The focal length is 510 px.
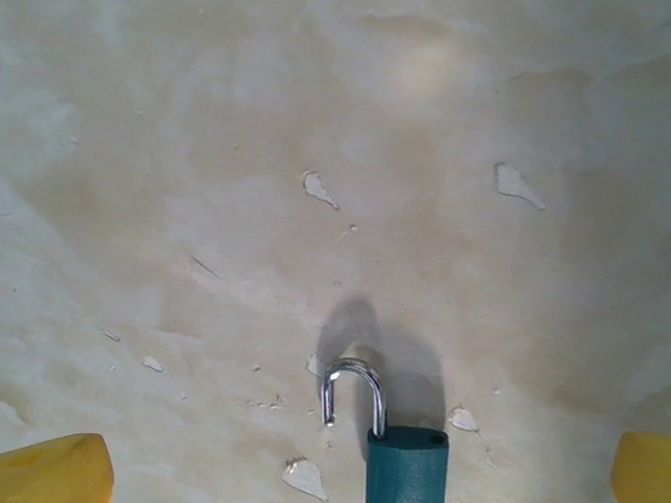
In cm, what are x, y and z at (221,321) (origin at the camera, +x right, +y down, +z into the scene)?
(-3.5, 2.2, 15.8)

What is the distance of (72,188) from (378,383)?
0.356 ft

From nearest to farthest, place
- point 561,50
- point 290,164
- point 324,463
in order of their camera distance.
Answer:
point 561,50 → point 290,164 → point 324,463

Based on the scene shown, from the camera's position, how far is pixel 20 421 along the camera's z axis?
184mm

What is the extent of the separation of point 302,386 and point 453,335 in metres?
0.05

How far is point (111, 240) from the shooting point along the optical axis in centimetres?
15.7

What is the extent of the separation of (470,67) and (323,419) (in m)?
0.11

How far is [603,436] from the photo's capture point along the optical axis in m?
0.14

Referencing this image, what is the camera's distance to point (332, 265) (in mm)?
146

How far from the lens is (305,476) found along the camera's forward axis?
6.58 inches

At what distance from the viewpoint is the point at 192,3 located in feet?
0.44

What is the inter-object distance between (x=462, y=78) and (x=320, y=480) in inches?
5.17

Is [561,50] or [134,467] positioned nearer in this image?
[561,50]

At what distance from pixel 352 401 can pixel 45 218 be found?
11.0 cm

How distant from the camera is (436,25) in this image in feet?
0.41

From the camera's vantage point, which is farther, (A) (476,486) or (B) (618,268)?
(A) (476,486)

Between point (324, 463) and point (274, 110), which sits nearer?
point (274, 110)

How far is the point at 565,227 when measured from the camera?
131mm

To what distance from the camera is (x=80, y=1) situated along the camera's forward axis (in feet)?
0.46

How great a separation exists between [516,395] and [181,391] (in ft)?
0.35

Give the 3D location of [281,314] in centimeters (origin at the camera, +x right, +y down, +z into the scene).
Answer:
(-1.6, 1.9, 15.3)

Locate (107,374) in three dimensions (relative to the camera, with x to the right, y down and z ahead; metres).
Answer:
(-0.076, 0.041, 0.171)

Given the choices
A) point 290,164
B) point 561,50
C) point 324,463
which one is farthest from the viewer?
point 324,463
